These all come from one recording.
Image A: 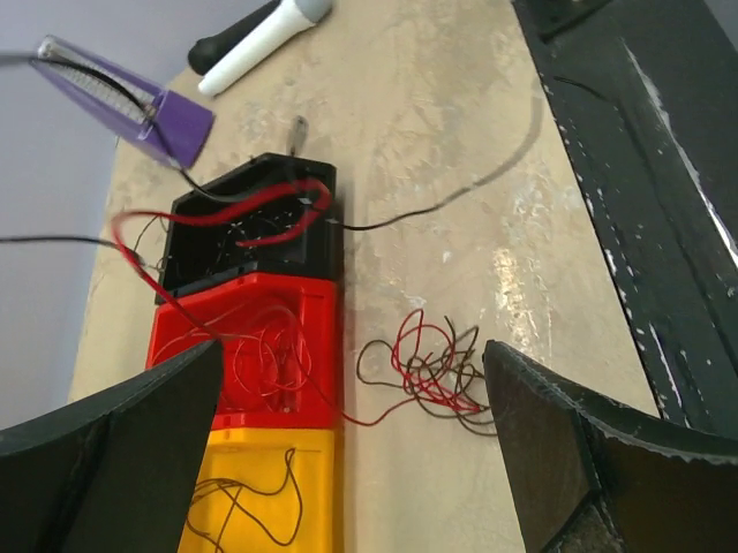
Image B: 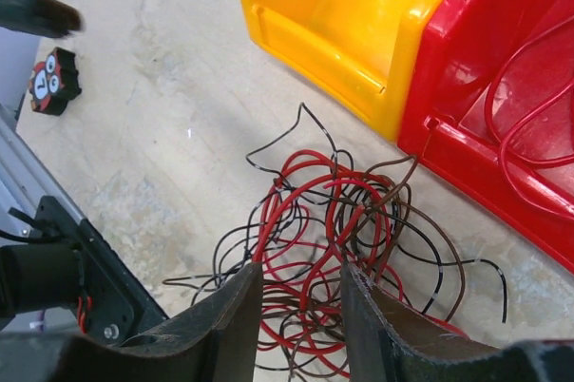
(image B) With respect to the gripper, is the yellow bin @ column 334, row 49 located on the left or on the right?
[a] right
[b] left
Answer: [a]
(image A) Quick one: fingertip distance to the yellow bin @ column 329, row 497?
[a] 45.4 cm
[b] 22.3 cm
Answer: [b]
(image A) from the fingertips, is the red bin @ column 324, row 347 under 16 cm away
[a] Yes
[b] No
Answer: [b]
